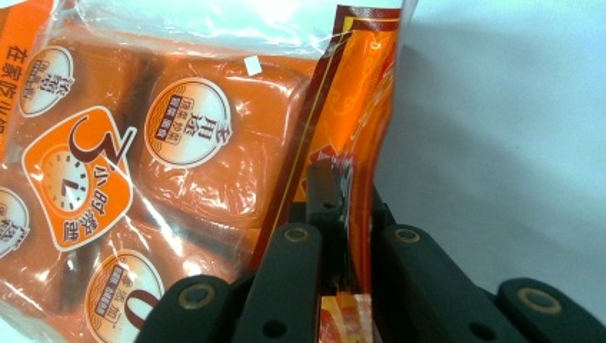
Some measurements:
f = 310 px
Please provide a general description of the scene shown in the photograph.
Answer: An orange package with a transparent plastic front lies against a plain, pale surface. Several orange blocks bearing round printed labels are visible through the plastic, along with Chinese text and a clock graphic. A black gripper is holding the right-hand edge of the package.
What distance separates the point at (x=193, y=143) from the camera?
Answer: 11.3 cm.
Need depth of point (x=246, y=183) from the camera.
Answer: 11.0 cm.
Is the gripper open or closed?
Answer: The gripper is closed on the edge of the package.
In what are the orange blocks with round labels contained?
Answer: Inside a clear plastic package
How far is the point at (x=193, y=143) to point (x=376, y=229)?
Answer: 7.2 cm.
